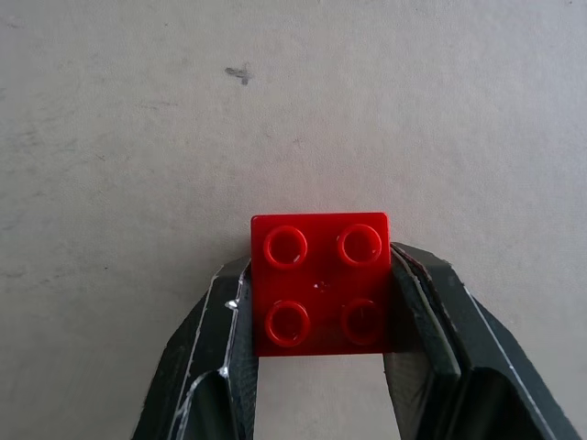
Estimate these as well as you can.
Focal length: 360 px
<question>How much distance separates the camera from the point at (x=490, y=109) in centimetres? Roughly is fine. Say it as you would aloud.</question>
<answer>thirteen centimetres</answer>
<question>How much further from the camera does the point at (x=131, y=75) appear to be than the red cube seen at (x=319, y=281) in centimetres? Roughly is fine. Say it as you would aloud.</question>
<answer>four centimetres</answer>
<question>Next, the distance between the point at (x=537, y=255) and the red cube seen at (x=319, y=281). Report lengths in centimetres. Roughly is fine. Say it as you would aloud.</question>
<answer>nine centimetres</answer>
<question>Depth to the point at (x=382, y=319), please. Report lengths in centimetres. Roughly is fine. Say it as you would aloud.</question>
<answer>eight centimetres</answer>
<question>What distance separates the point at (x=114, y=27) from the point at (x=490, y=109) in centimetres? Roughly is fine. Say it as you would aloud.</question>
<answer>thirteen centimetres</answer>
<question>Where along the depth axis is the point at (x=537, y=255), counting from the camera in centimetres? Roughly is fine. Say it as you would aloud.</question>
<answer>twelve centimetres</answer>
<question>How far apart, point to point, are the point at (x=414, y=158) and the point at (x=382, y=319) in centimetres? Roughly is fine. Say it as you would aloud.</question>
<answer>six centimetres</answer>
